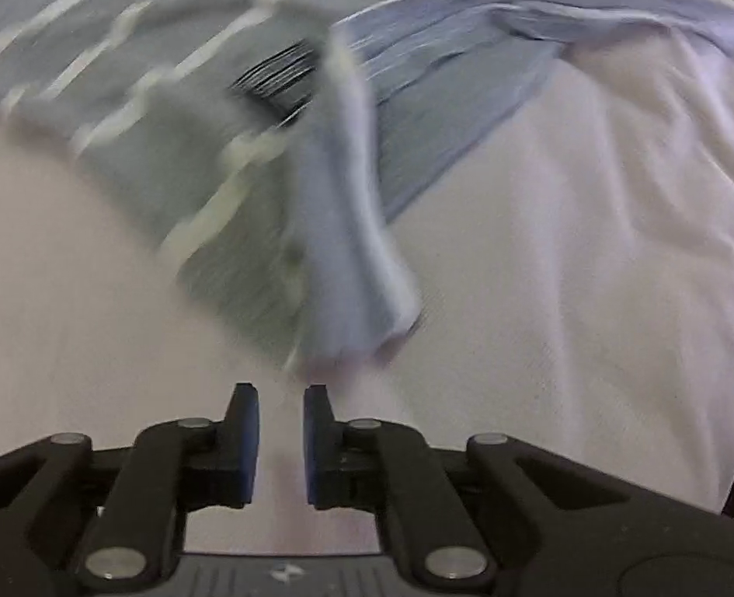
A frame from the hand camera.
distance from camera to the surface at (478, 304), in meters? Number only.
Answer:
0.221
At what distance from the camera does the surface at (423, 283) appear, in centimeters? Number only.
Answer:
22.4
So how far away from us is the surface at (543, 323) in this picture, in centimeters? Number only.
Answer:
22.1
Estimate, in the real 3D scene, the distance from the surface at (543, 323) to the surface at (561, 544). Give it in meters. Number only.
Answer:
0.162
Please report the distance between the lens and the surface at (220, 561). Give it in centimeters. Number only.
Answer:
6.3
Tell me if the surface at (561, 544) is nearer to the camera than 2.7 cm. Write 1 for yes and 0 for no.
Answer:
0
